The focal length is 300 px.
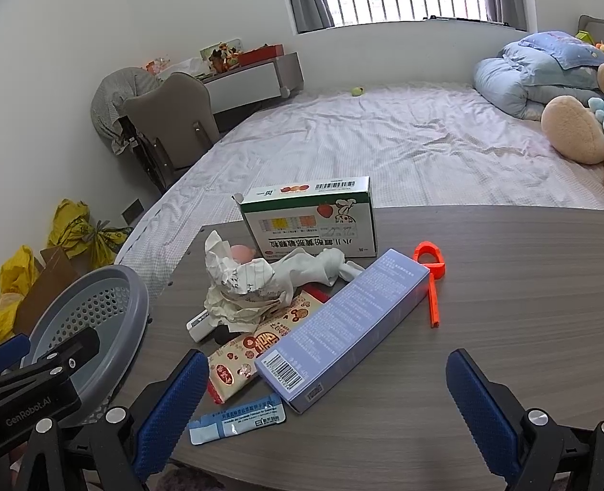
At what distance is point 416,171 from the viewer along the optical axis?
1.975ft

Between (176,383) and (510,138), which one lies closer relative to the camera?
(176,383)

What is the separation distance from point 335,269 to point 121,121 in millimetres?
1530

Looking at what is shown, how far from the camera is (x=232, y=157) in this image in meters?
0.939

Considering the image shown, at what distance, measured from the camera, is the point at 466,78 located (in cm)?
132.9

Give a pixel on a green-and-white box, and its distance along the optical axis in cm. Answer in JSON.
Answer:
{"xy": [312, 219], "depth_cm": 28.3}

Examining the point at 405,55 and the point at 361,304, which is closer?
the point at 361,304

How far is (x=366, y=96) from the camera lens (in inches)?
49.59

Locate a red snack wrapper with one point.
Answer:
[249,354]

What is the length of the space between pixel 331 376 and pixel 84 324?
46.1 centimetres

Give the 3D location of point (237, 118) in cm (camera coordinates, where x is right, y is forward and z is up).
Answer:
(-36.3, 150.2, 70.4)

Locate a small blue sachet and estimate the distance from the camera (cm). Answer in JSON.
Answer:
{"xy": [240, 423], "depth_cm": 19.1}

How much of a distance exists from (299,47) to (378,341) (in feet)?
5.871

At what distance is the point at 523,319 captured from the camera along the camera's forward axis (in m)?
0.194

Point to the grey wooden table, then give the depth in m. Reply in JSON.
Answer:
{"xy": [542, 334], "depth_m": 0.176}

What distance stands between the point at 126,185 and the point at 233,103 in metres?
0.807

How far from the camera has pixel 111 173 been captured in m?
1.429

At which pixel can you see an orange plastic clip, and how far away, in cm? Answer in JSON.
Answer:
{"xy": [436, 272], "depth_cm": 25.2}

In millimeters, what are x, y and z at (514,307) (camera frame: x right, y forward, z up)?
(186, 205, -50)

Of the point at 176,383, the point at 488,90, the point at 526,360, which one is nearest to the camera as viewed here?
the point at 176,383

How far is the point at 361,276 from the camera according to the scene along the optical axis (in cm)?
23.7

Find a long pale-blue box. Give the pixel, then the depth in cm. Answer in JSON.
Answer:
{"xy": [345, 330], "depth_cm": 20.2}

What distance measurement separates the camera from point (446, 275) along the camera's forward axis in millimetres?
254
